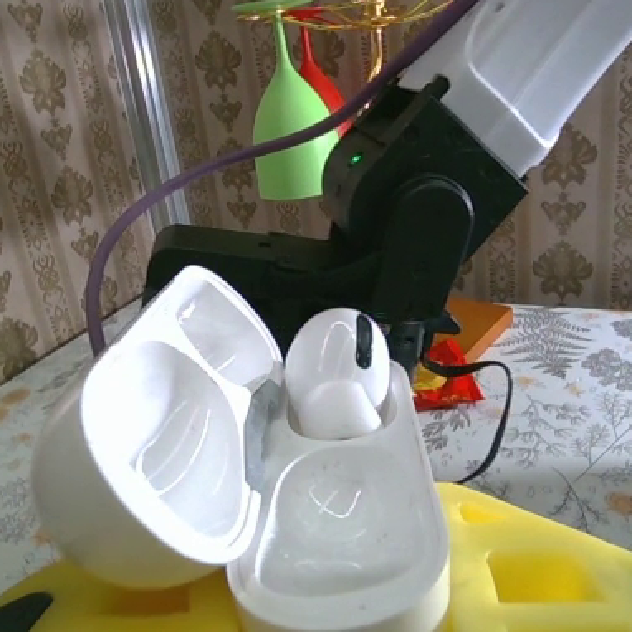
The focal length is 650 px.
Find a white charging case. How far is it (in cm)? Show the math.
Location: (174, 472)
Edges: (67, 392), (447, 580)
Apparent span = √((447 - 67)² + (580 - 392)²) = 424 px
Actual span ≈ 3.8 cm
Distance from the camera = focal length × actual span / apparent span = 650 × 3.8 / 424 = 5.8 cm
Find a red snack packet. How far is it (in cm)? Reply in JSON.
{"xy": [454, 392], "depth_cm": 55.7}
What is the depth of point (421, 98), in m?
0.246
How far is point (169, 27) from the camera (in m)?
0.831
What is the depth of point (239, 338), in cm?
9.5
